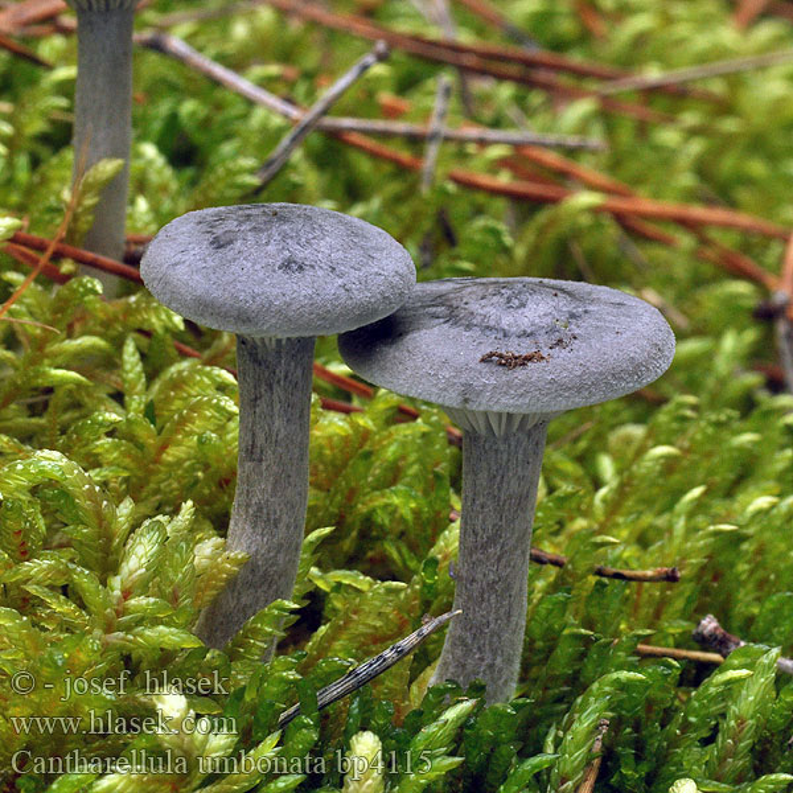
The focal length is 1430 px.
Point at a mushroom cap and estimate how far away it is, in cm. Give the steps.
Position in the image: (524, 328)
Edge pixels: (339, 346), (672, 344)
Apparent size = sqrt((672 - 339)^2 + (346 - 344)^2) = 333 px
True size ≈ 3.1 cm
Depth = focal length * true size / apparent size = 1430 * 3.1 / 333 = 13.3 cm
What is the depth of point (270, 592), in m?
0.149
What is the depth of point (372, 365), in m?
0.136
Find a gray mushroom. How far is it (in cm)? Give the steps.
Position in the image: (275, 354)
Edge pixels: (220, 644), (283, 204)
Apparent size = sqrt((283 - 220)^2 + (644 - 204)^2) = 444 px
True size ≈ 4.2 cm
Depth = focal length * true size / apparent size = 1430 * 4.2 / 444 = 13.5 cm
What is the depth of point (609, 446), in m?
0.211
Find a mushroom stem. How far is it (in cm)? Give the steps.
Position in the image: (267, 481)
Edge pixels: (222, 645), (286, 339)
Apparent size = sqrt((286 - 222)^2 + (645 - 339)^2) = 313 px
True size ≈ 3.2 cm
Depth = focal length * true size / apparent size = 1430 * 3.2 / 313 = 14.6 cm
